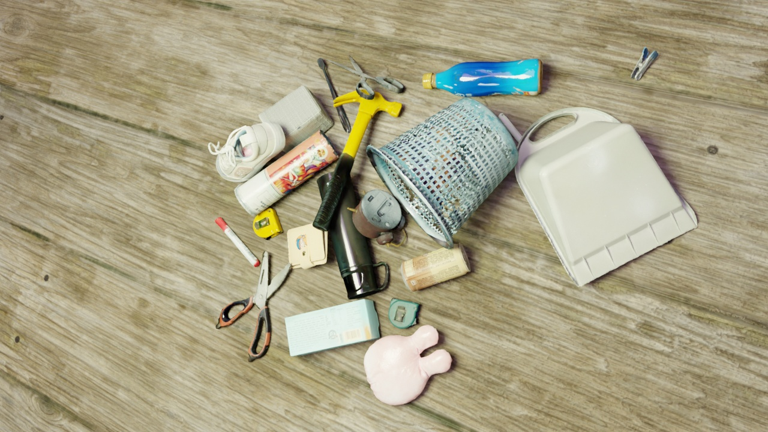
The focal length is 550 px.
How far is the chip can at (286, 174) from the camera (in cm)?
111.5
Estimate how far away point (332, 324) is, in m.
1.017
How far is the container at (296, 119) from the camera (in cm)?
112.8
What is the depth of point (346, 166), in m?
1.032
